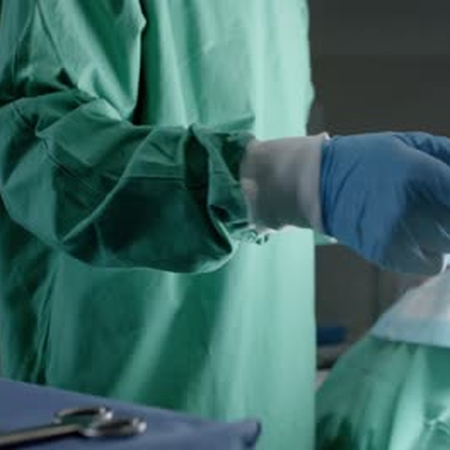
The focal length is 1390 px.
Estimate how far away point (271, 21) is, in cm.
165.3
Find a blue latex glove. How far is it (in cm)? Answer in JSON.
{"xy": [406, 196], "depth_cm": 120.2}
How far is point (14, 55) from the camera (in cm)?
140.4
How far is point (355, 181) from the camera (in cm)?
122.9
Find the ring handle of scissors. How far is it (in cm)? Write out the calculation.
Location: (99, 421)
Edge pixels: (53, 416), (145, 428)
Size in the image = √((145 − 53)² + (428 − 416)²) = 93 px
Physical size ≈ 6.5 cm
Depth = focal length × physical size ÷ size in the image = 1390 × 6.5 ÷ 93 = 97.2 cm
